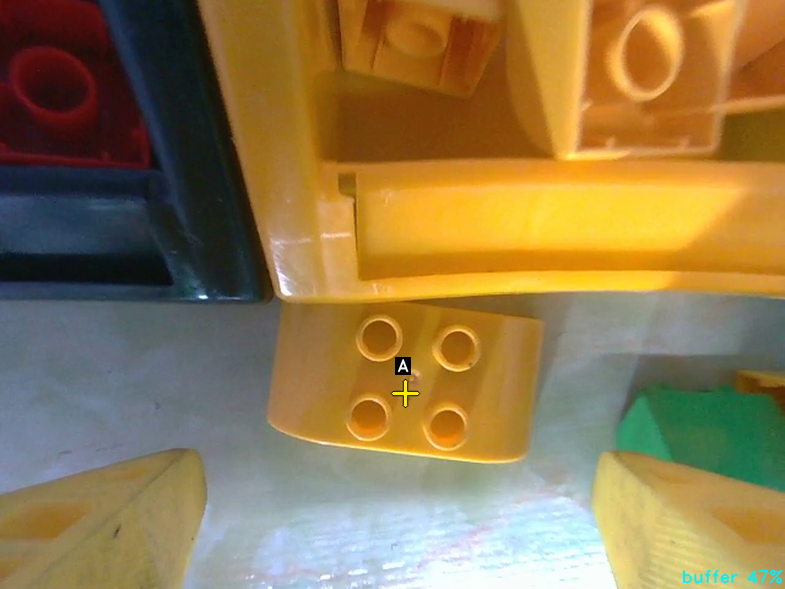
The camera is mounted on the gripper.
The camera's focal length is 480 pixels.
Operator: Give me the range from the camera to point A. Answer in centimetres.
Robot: 9.9
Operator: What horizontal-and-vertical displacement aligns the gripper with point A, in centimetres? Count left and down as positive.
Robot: -0.1, -0.6
